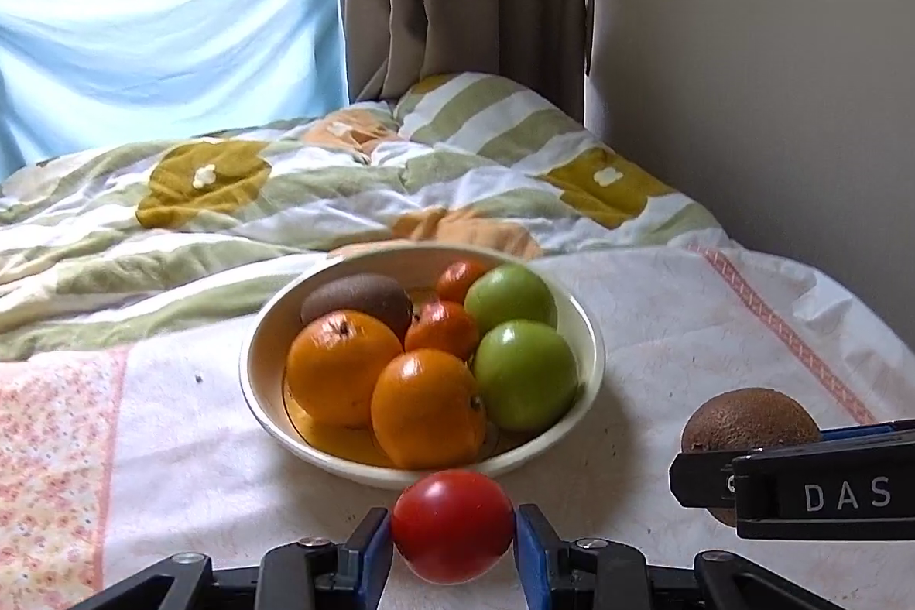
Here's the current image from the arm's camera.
Prompt: gripper aperture needed for the small red tomato at x=453, y=522?
a) 18 mm b) 30 mm
Response: b

Prompt: what depth is the blue sheet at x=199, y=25 at
a) 2262 mm b) 4486 mm c) 8900 mm d) 1140 mm
Response: d

Prompt: closer to camera: the small red tomato at x=453, y=522 or the kiwi at x=749, y=416?
a) the kiwi b) the small red tomato
Response: b

